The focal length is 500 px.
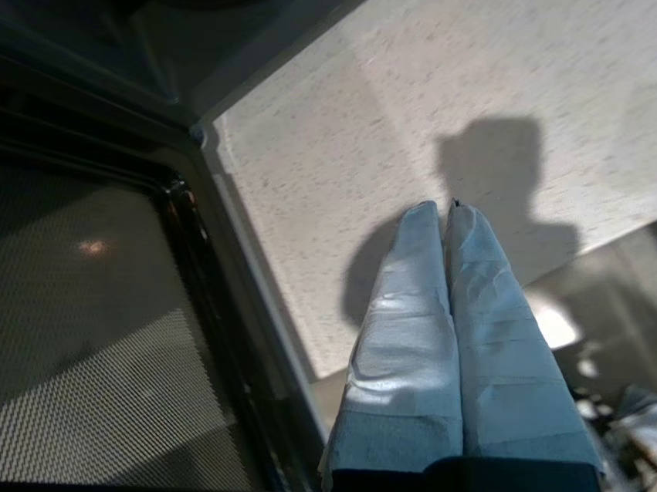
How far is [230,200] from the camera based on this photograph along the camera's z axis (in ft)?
1.34

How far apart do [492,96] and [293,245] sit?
180 millimetres

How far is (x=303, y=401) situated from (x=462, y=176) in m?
0.20

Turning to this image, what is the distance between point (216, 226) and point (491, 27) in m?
0.26

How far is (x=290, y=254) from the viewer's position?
0.39 metres

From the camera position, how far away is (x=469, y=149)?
0.34 meters

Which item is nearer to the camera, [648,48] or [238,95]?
[648,48]

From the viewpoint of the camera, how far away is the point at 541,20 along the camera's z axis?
1.058 feet

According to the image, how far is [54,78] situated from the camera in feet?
1.05

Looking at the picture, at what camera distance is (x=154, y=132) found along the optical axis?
0.38m

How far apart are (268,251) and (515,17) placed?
0.810 feet

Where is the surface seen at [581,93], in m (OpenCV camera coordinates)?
(0.167, -0.101, 0.309)

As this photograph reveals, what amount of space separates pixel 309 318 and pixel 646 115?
26.9cm

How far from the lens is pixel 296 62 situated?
0.39 meters

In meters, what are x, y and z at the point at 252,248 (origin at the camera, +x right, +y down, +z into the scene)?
(-0.058, 0.002, 0.398)

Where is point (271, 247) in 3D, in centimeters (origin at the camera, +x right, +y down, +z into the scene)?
(-4.3, 0.2, 39.2)

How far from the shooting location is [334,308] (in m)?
0.37

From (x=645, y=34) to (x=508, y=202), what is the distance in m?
0.14

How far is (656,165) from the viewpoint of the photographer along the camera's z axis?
29.0cm
